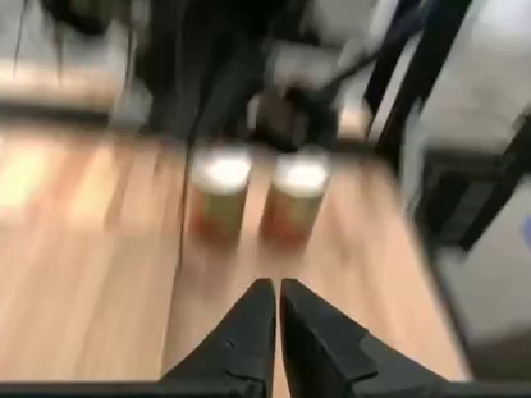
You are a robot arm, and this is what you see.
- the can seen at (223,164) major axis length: 10.8 cm.
